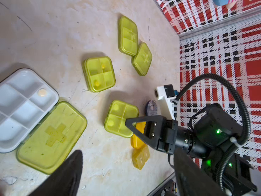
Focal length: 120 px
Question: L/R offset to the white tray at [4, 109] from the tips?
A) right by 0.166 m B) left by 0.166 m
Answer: B)

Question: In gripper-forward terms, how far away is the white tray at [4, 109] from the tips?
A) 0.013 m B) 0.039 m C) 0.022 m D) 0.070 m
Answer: D)

